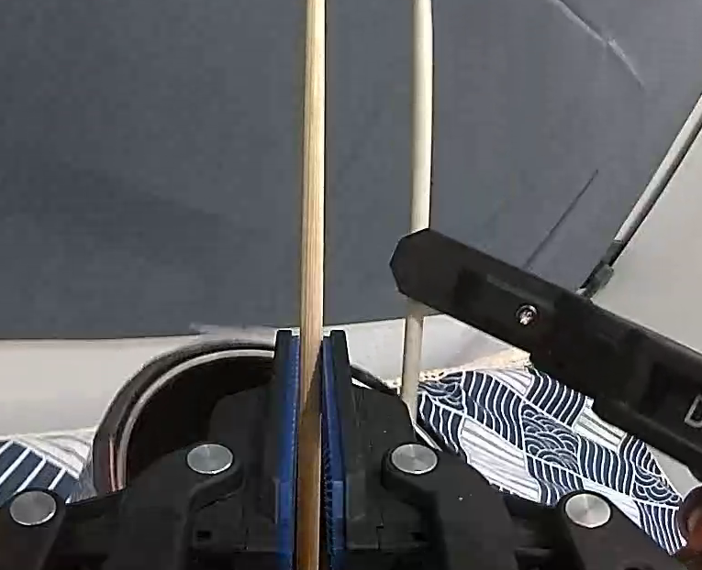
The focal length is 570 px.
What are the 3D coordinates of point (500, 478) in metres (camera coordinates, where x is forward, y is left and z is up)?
(0.426, -0.121, -0.158)

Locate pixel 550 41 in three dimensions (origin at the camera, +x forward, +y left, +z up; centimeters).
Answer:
(36.8, -15.0, 17.3)

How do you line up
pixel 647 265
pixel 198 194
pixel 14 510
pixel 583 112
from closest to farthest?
1. pixel 14 510
2. pixel 198 194
3. pixel 583 112
4. pixel 647 265

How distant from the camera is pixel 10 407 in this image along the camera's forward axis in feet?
0.92

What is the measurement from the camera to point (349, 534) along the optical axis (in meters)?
0.07

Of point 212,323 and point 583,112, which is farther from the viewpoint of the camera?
point 583,112

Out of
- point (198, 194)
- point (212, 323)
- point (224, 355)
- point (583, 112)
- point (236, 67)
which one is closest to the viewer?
point (224, 355)

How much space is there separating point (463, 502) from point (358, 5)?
0.816 ft

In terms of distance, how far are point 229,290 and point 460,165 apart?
19.0 cm

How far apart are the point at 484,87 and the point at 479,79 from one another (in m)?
0.01

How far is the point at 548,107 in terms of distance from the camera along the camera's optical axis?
1.397ft

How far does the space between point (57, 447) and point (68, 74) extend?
0.19 meters

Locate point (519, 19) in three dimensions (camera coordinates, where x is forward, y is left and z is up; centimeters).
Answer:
(33.3, -11.5, 17.2)

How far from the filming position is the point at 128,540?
63 millimetres

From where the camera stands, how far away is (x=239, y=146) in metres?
0.28

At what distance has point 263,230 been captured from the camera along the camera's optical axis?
0.34m

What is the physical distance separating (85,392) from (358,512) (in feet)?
0.96

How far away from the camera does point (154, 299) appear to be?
1.064ft

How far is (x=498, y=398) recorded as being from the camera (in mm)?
521

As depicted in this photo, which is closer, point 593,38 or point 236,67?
point 236,67

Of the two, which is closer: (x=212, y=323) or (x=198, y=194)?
(x=198, y=194)

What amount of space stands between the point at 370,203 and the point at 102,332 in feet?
0.63

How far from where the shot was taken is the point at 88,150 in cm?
22.9
